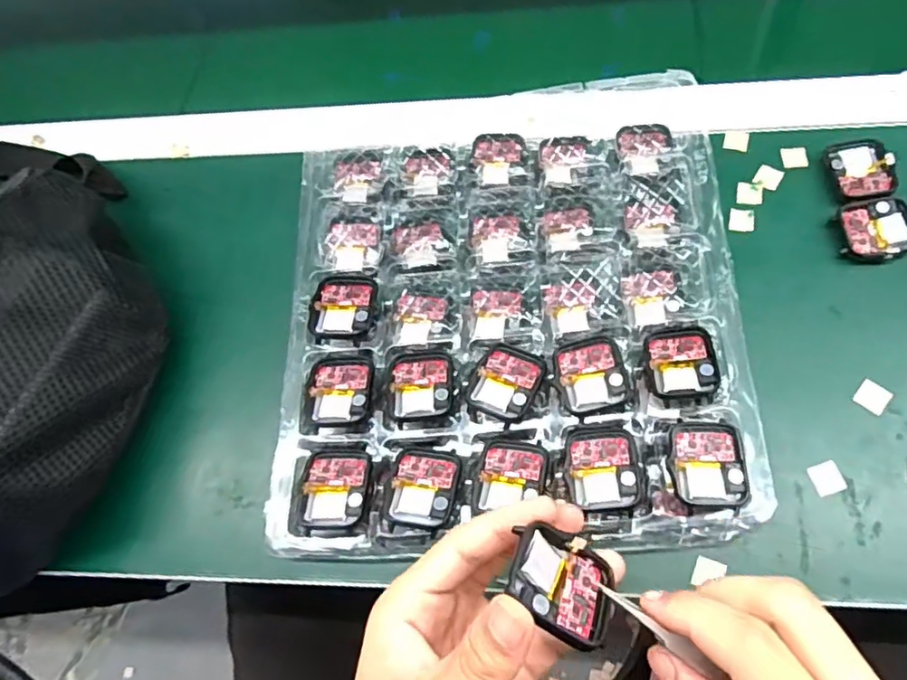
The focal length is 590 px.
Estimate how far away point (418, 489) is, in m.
0.32
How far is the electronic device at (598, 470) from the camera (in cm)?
31.1
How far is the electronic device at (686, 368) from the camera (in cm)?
32.7
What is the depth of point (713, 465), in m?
0.30
